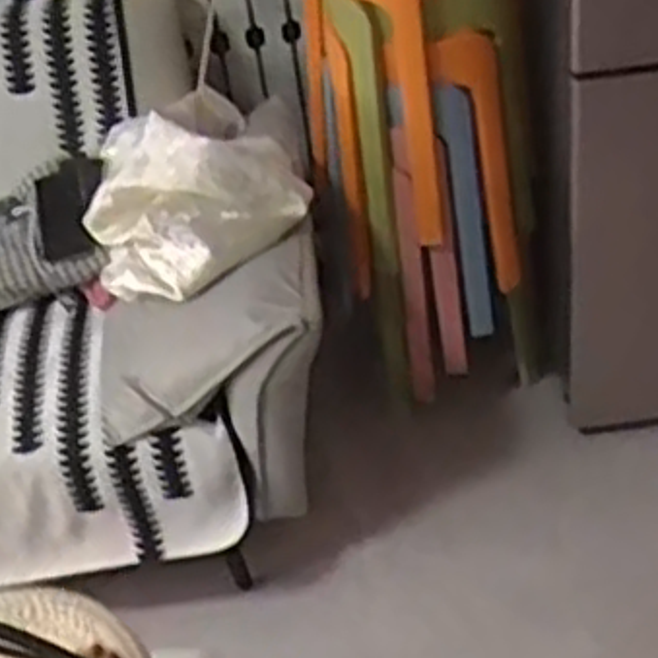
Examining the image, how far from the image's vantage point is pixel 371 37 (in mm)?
1660

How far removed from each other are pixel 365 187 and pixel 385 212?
0.050m

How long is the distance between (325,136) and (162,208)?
39.6cm

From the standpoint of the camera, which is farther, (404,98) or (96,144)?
(96,144)

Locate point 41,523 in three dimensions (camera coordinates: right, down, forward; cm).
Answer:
(-39.4, 26.7, 163.0)

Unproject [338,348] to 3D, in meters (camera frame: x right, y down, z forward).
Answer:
(0.018, 0.034, 2.069)

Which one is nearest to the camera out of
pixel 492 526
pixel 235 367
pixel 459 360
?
pixel 235 367

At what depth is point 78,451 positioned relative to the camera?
1606 millimetres

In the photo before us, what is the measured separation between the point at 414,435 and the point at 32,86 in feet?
2.899

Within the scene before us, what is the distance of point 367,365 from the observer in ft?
6.751

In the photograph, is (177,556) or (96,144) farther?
(96,144)

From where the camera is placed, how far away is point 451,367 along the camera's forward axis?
190.1 centimetres

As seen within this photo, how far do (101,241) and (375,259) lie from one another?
43.6 cm

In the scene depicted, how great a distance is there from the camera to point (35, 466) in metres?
1.609

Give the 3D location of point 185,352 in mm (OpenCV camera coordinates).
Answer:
(-192, 31, 1573)

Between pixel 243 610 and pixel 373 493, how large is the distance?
1.885 ft

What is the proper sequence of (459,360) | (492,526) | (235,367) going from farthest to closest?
(459,360)
(492,526)
(235,367)

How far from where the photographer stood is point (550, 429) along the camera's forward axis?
1.963 metres

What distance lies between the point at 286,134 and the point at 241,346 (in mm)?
537

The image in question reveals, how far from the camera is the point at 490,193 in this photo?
70.23 inches

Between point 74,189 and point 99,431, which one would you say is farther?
point 74,189

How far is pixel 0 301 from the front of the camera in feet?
5.810

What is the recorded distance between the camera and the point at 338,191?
6.106 ft
